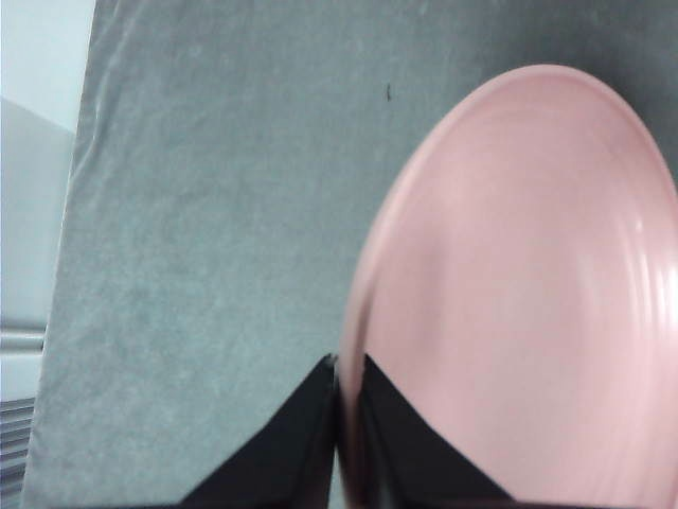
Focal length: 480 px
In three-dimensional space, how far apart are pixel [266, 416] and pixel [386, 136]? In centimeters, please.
Roughly 27.2 cm.
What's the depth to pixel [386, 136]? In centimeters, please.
Somewhere near 43.8 cm.
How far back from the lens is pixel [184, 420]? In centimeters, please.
It's 44.5 cm away.
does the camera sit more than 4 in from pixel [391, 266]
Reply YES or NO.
YES
